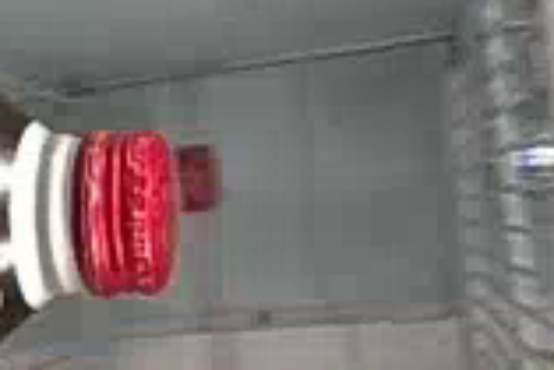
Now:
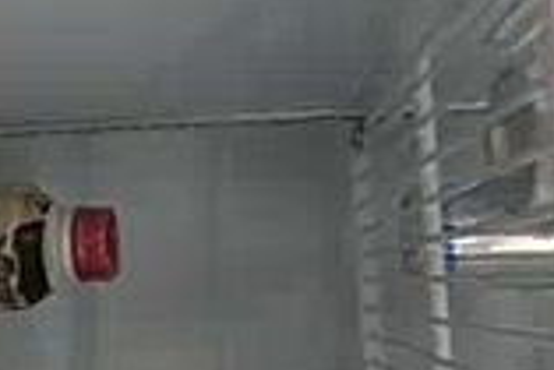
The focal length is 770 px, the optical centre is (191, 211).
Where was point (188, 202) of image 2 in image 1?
[290, 134]
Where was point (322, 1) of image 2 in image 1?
out of view
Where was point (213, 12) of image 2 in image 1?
out of view
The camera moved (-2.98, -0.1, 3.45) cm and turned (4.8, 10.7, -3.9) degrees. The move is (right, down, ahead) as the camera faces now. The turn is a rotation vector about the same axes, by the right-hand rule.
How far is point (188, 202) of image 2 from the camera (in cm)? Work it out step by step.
Match in image 1: (290, 134)
Lens distortion: small
Without the rotation = (290, 134) rotated by (-4.8, -10.7, 3.9) degrees = (148, 201)
Disparity in x = 148 - 188 = -40 px
Pixels from centre = 148 - 191 = -43 px
Depth = (focal length · move right - pixels from centre · move ahead) / disparity = (770 · (-2.98) - (-43) · 3.45) / (-40) = (-2294.6 - (-148.35)) / (-40) = -2146.25 / (-40) = 53.7 cm
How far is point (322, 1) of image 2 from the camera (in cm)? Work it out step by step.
Match in image 1: out of view, so can't triangulate
Depth ≈ 30.7 cm
